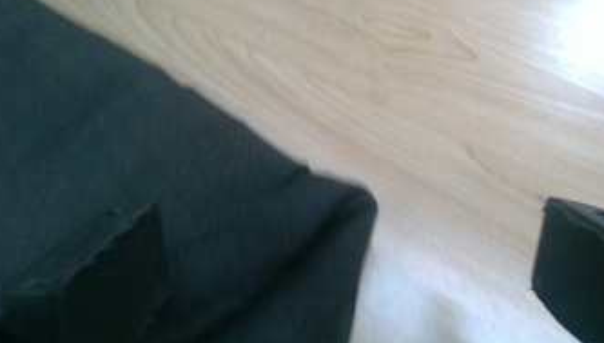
Please compare pixel x=173, y=225 and the cloth at x=111, y=151 and say which is nearer to the camera. Tell me briefly. -> Pixel x=173, y=225, it seems.
Is pixel x=204, y=254 nearer than 10 centimetres to the camera or not? -> No.
Estimate the camera's range to pixel x=528, y=77. A rough figure will do. Tell me briefly. -> 18 centimetres from the camera.
Is pixel x=539, y=142 more than 6.8 centimetres from where the picture was taken? -> Yes.
